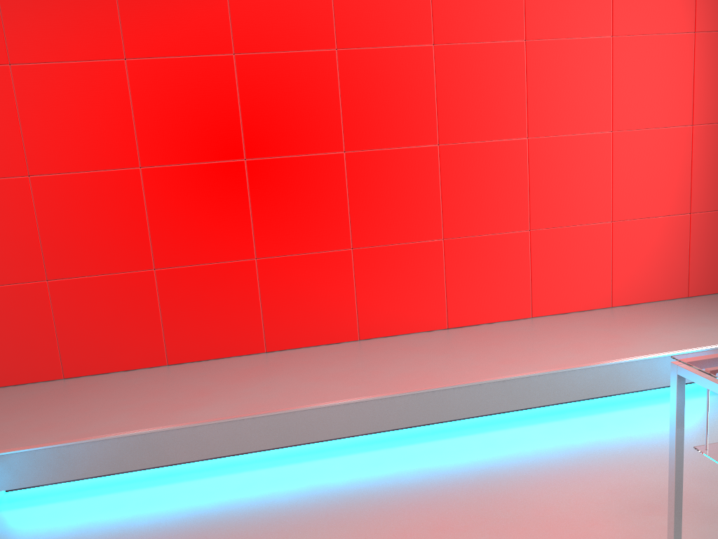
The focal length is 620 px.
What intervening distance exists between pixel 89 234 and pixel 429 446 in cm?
188

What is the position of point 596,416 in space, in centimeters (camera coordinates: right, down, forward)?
(107, 66, 280)

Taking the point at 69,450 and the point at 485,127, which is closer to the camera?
the point at 69,450

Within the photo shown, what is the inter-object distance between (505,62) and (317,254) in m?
1.40

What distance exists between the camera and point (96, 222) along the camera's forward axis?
299 centimetres

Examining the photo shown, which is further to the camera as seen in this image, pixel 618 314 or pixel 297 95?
pixel 618 314

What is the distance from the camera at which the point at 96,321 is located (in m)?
3.07

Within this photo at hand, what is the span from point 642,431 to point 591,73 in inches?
74.0

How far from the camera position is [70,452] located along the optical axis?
7.74 ft

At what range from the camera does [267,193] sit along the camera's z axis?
123 inches

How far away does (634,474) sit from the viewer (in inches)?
90.8

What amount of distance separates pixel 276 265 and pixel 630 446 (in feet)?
5.98

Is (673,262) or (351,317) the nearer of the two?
(351,317)

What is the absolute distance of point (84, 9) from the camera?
2.83 m

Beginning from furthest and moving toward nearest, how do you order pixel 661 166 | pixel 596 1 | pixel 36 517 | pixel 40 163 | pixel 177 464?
1. pixel 661 166
2. pixel 596 1
3. pixel 40 163
4. pixel 177 464
5. pixel 36 517

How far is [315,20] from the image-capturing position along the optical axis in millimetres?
3027

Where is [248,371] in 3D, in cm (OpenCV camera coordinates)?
(-53, 49, 300)

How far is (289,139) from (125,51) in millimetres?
847

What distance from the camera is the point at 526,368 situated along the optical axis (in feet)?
9.04

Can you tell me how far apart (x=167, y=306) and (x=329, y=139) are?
1.17 meters

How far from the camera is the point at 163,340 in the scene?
3151mm

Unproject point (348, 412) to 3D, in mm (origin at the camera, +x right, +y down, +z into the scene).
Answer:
(-45, 585, 2548)

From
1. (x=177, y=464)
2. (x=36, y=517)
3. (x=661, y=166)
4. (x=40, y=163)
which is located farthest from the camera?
(x=661, y=166)
